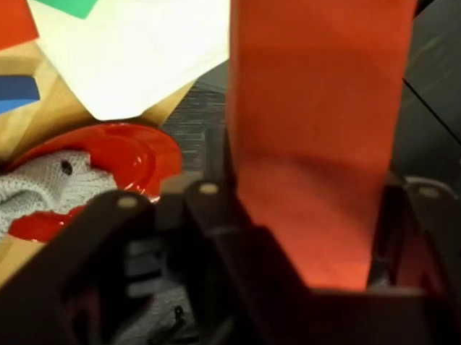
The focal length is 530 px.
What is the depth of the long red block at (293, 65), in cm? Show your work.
Physical size ≈ 3.8 cm
Endpoints: (231, 63), (404, 69)
Size in the image = √((404 - 231)² + (69 - 63)²) = 173 px
Depth = focal length · physical size / size in the image = 530 · 3.8 / 173 = 11.6 cm
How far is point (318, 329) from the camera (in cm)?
7.5
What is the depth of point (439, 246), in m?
0.10
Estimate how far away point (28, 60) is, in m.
0.56
